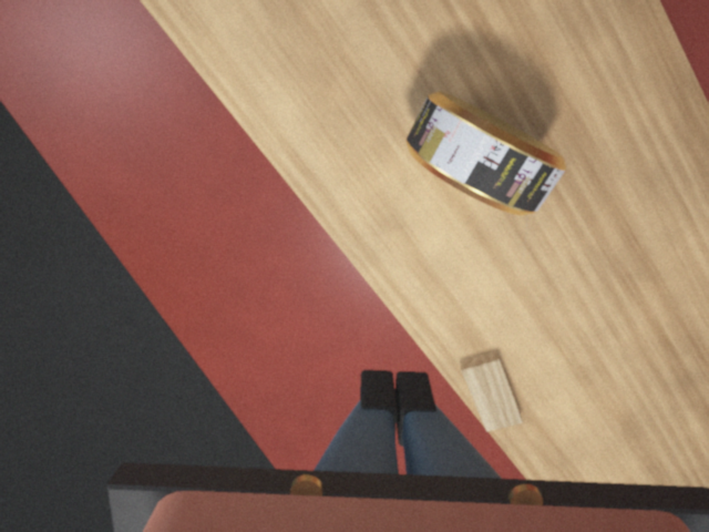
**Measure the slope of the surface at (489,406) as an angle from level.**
0 degrees.

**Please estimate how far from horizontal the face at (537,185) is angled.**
36 degrees.

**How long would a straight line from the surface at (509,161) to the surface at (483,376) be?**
19.6 cm.

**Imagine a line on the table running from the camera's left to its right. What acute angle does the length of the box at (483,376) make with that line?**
66 degrees.

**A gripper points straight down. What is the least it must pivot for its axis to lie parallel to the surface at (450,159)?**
60 degrees.

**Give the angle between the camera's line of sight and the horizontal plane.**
64 degrees.

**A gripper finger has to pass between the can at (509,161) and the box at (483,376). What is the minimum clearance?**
13.1 cm.

